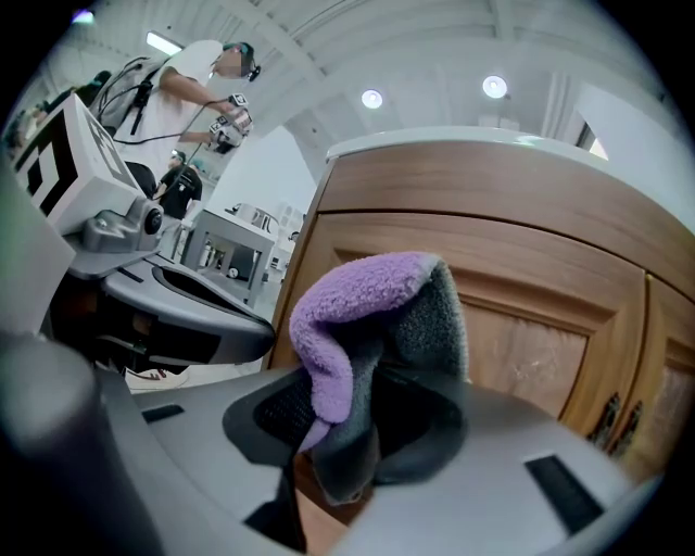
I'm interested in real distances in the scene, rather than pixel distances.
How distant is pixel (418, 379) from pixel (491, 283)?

6.4 centimetres.

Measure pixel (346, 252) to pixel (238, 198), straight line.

322.1 centimetres.

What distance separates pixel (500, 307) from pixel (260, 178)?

366.1 centimetres.

